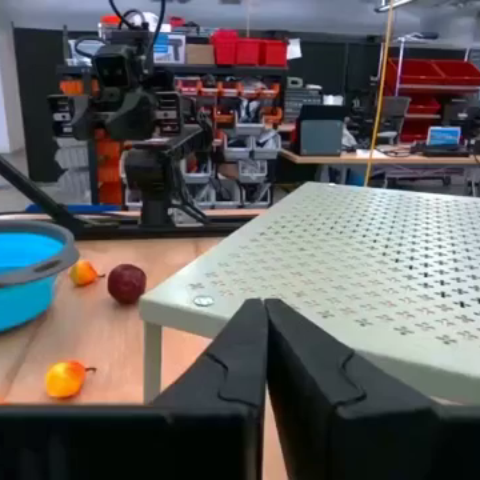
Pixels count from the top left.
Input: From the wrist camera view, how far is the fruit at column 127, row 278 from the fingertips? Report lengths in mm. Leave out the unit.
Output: 409
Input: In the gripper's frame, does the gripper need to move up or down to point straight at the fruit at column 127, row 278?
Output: down
